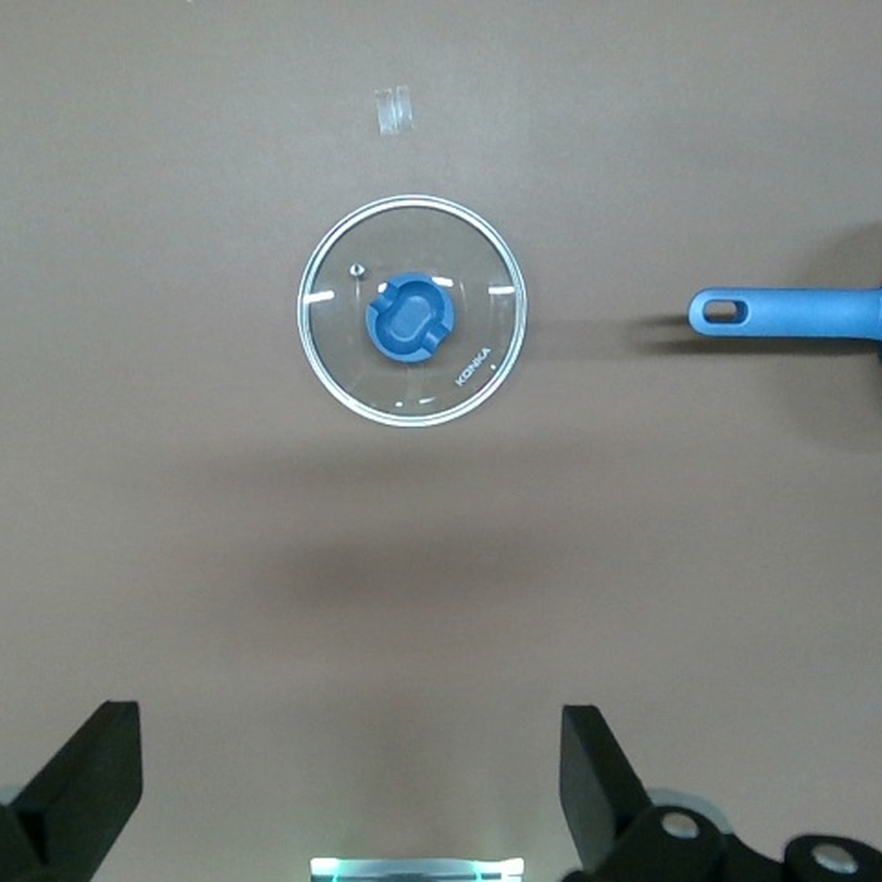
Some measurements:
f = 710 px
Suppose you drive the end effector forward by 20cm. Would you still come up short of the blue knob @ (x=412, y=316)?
Yes.
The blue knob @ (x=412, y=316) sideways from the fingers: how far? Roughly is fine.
Right: 2cm.
